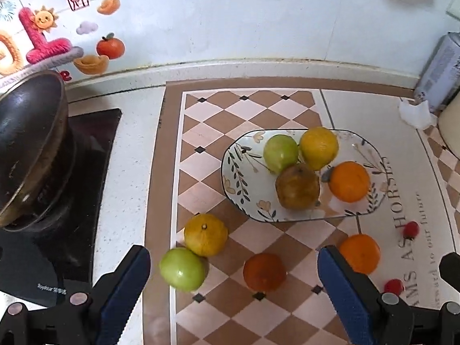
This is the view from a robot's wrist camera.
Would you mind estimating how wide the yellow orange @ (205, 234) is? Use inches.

2.3 inches

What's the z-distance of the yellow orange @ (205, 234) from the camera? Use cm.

29.8 centimeters

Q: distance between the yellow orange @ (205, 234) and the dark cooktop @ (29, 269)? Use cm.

34.6 centimeters

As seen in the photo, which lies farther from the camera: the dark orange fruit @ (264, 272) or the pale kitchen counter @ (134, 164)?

The pale kitchen counter

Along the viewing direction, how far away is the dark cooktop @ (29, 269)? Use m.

0.311 meters

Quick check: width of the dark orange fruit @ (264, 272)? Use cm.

5.4 centimeters

